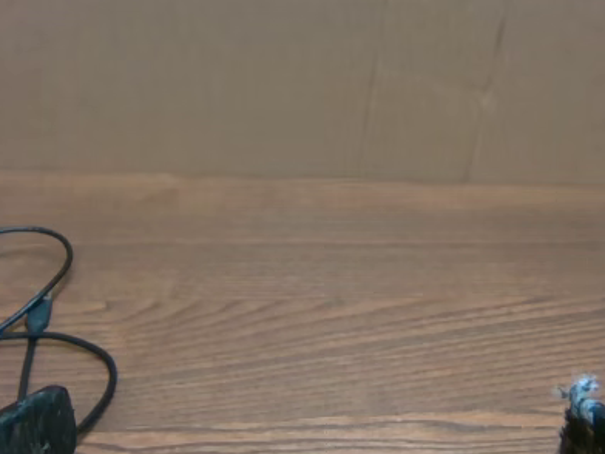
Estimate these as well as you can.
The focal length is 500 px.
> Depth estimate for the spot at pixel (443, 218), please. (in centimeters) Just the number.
55.8
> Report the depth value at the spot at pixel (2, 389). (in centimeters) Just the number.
30.9
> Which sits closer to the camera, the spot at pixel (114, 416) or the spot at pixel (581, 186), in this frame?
spot at pixel (114, 416)
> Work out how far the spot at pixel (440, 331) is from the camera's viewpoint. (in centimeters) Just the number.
38.4
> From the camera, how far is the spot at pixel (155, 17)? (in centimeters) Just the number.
53.1
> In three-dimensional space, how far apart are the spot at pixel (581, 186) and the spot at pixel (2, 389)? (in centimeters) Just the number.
69.2
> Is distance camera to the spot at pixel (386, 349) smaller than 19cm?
No
